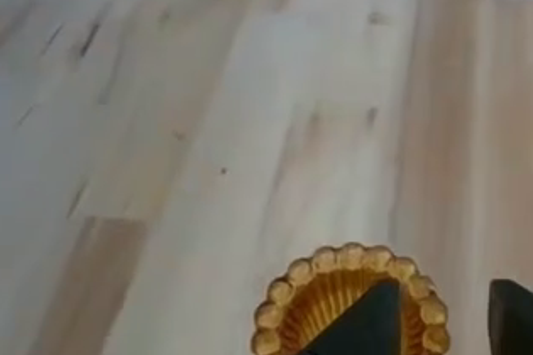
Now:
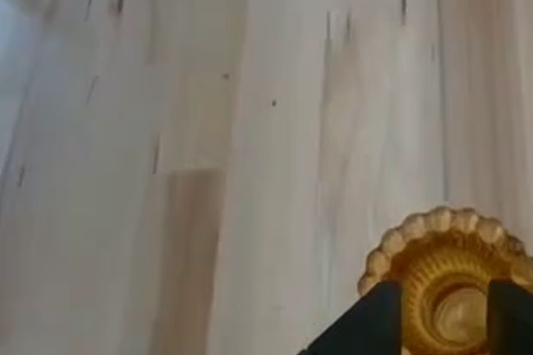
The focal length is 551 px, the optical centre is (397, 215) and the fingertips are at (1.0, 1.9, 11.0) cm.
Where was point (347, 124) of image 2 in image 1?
[296, 205]
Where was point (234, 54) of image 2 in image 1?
[193, 120]
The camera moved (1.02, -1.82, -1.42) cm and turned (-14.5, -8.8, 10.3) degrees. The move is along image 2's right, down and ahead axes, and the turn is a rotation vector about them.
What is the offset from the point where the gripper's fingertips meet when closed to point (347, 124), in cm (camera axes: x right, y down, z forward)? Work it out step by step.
Same point in image 1: (296, 205)
Lens distortion: small
Without the rotation = (296, 205) rotated by (14.5, 8.8, -10.3) degrees = (367, 75)
Parallax in y = 75 - 124 = -49 px
Pixels from centre = 75 - 215 = -140 px
Depth = (focal length · move down - pixels from centre · move ahead) / parallax = (551 · (-1.82) - (-140) · (-1.42)) / (-49) = (-1002.82 - 198.8) / (-49) = -1201.62 / (-49) = 24.5 cm
Right of the camera = (x - centre x) · depth / focal length = (347 - 397) · 24.5 / 551 = -2.2 cm
Down from the camera = (y - centre y) · depth / focal length = (124 - 215) · 24.5 / 551 = -4.0 cm
Offset = (right, down, depth) - fingertips = (-2.2, -4.0, 24.5) - (1.0, 1.9, 11.0) = (-3.2, -5.9, 13.5) cm
If I closed now, would that point be between the fingertips? no
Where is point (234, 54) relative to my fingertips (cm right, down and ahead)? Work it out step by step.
Same point in image 1: (193, 120)
Lens distortion: small
Without the rotation = (193, 120) rotated by (14.5, 8.8, -10.3) degrees = (248, 8)
Parallax in y = 8 - 54 = -46 px
Pixels from centre = 8 - 215 = -207 px
Depth = (focal length · move down - pixels from centre · move ahead) / parallax = (551 · (-1.82) - (-207) · (-1.42)) / (-46) = (-1002.82 - 293.94) / (-46) = -1296.76 / (-46) = 28.2 cm
Right of the camera = (x - centre x) · depth / focal length = (234 - 397) · 28.2 / 551 = -8.3 cm
Down from the camera = (y - centre y) · depth / focal length = (54 - 215) · 28.2 / 551 = -8.2 cm
Offset = (right, down, depth) - fingertips = (-8.3, -8.2, 28.2) - (1.0, 1.9, 11.0) = (-9.3, -10.1, 17.2) cm
If I closed now, would that point be between the fingertips? no
